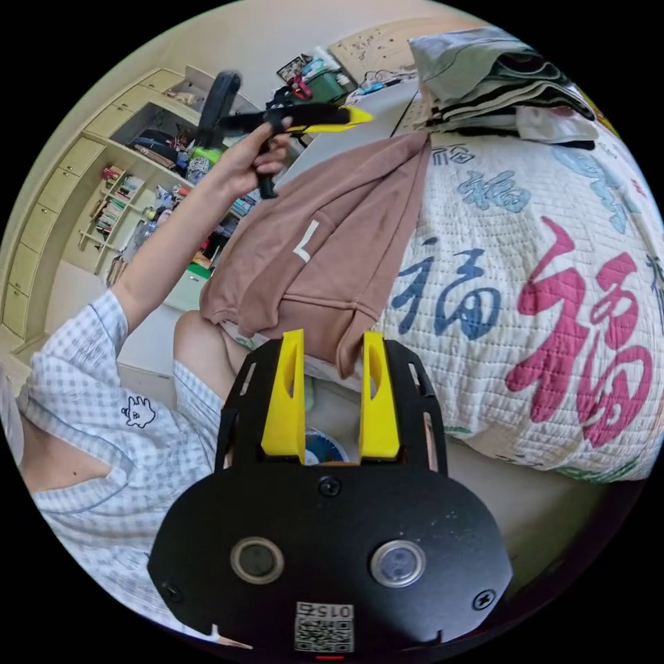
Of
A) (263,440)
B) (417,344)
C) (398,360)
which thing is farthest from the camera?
(417,344)

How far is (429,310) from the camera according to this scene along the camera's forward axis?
0.144 metres

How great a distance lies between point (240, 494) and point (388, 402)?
62mm

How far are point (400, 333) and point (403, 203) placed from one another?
0.146 meters

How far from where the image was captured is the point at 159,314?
1.893 metres

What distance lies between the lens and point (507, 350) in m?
0.102

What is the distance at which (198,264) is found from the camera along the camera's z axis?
6.107 ft

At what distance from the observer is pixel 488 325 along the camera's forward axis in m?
0.113

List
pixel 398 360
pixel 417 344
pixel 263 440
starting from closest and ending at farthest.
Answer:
1. pixel 263 440
2. pixel 398 360
3. pixel 417 344

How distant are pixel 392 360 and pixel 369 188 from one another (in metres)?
0.229

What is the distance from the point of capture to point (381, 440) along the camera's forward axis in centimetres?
6.1

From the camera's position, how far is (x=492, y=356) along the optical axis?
0.109 m

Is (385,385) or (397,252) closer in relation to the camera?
(385,385)

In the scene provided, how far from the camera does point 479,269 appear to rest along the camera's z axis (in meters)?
0.126

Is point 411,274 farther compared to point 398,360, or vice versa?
point 411,274

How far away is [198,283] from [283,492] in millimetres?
2392

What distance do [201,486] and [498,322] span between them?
0.590 ft

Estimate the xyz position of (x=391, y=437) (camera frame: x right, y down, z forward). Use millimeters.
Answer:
(21, 36, 62)

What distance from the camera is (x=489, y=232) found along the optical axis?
0.128 metres

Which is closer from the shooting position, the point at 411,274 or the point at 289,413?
the point at 289,413

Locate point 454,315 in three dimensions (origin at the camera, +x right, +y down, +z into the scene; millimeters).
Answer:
(93, -17, 131)

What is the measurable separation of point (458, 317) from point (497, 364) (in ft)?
0.151

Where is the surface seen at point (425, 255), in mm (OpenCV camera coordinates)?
(86, -76, 159)
